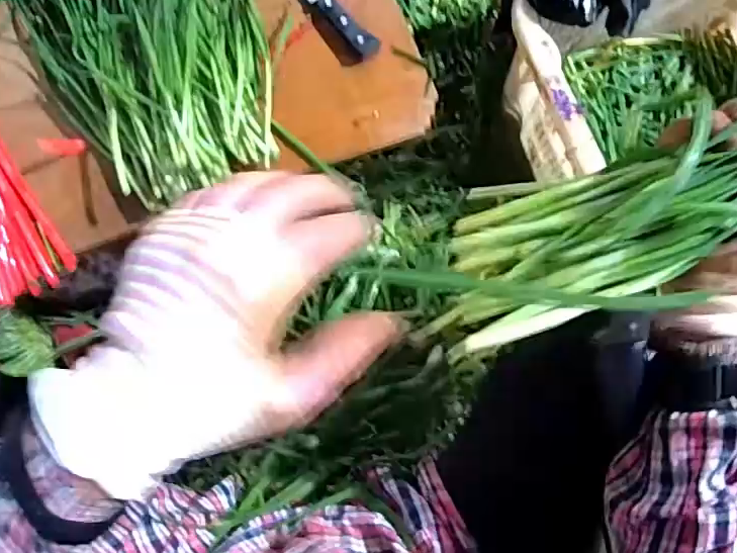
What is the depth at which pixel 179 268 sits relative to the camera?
0.23 metres

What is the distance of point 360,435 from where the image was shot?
54.2 cm

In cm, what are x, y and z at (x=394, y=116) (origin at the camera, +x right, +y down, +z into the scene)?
(2.4, -16.1, 61.4)

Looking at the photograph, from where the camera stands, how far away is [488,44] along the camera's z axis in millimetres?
799

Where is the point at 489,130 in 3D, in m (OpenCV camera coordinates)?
(0.167, -0.204, 0.836)

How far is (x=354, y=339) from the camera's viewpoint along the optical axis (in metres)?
0.25

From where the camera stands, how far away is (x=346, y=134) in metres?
0.62

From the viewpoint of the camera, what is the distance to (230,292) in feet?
0.74

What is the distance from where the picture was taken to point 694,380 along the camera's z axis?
0.32 m

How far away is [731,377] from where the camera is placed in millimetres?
313

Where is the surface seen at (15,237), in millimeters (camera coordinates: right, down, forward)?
(-366, -26, 562)

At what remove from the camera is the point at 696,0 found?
0.70 metres

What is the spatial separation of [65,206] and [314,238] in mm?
447
